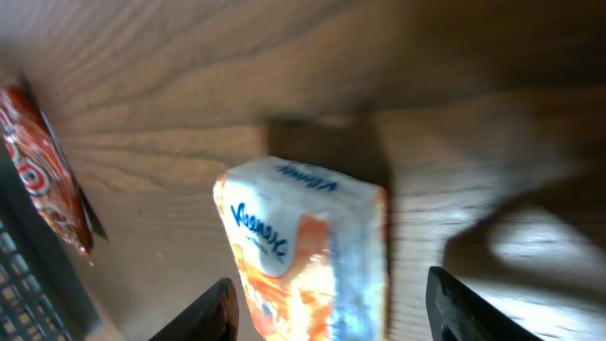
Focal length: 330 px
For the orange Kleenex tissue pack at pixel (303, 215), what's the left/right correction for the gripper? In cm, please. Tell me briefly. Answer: 0.5 cm left or so.
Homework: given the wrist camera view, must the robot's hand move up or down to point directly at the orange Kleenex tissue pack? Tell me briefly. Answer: Shift up.
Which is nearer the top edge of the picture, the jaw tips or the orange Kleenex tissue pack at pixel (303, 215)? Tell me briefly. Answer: The orange Kleenex tissue pack at pixel (303, 215) is nearer the top of the picture than the jaw tips.
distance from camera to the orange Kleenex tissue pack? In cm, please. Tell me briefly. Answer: Around 8.8 cm.
